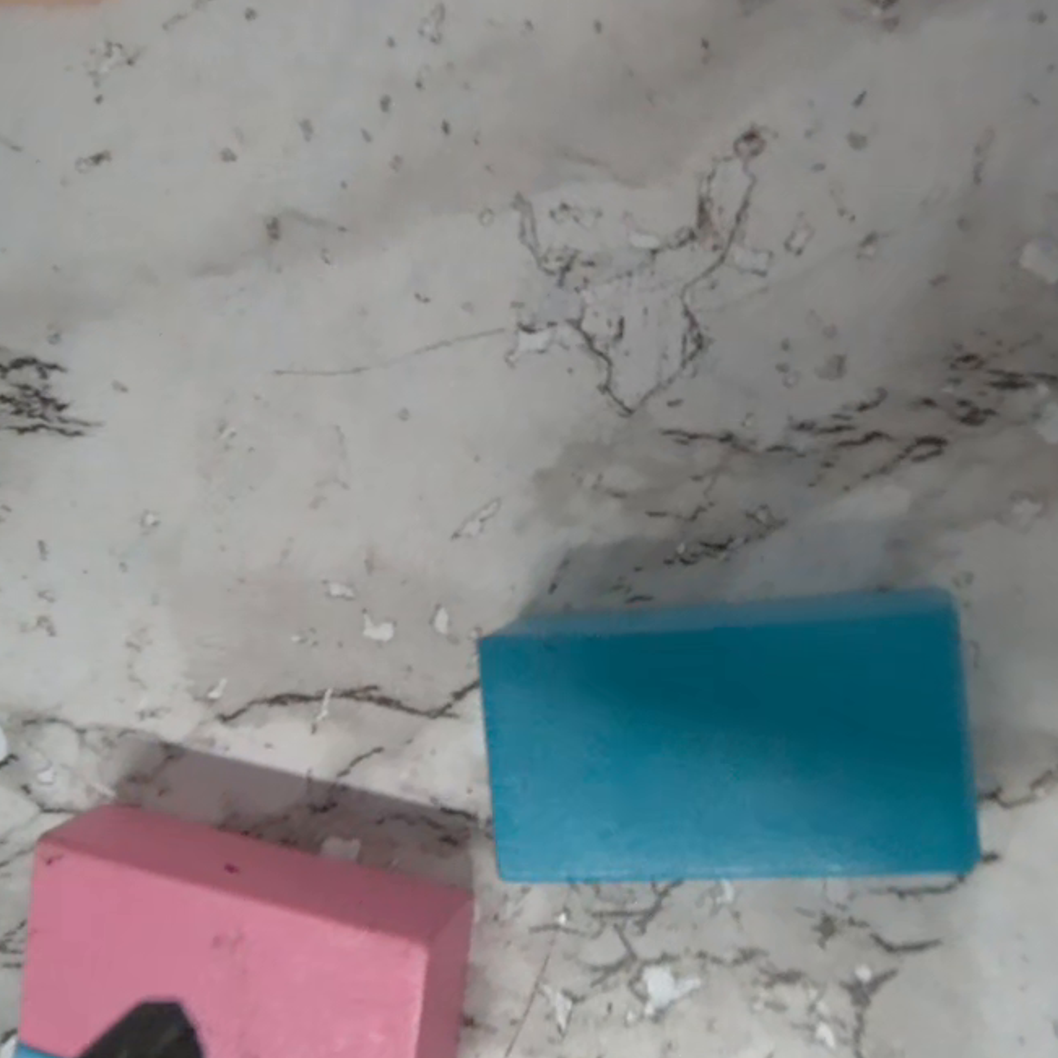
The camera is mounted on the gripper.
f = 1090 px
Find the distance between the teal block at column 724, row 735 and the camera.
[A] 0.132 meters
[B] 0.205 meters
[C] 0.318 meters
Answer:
A
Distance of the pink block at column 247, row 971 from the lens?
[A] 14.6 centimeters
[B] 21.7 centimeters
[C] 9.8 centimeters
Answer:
A
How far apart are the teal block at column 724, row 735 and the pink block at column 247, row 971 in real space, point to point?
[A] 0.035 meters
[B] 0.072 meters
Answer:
B
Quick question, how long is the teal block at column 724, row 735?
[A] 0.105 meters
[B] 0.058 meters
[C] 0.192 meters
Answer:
B
